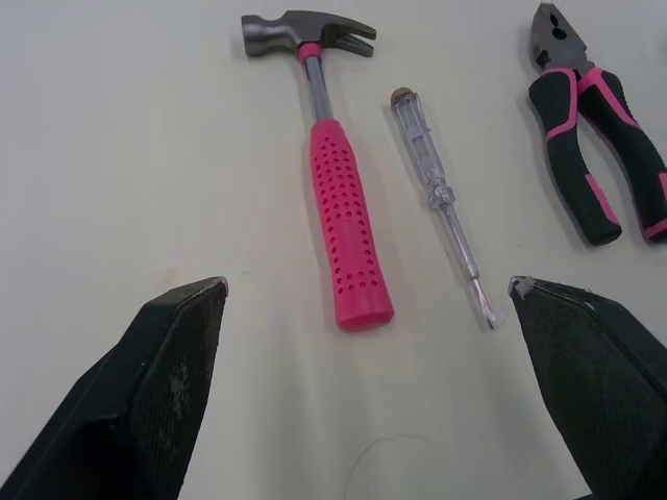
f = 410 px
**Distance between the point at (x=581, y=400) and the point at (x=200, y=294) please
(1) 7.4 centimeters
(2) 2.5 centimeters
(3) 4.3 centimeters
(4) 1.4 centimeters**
(1) 7.4 centimeters

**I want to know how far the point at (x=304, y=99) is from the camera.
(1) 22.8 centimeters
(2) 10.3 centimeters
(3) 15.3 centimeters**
(1) 22.8 centimeters

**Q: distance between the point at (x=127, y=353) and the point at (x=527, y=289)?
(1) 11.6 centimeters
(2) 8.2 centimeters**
(2) 8.2 centimeters

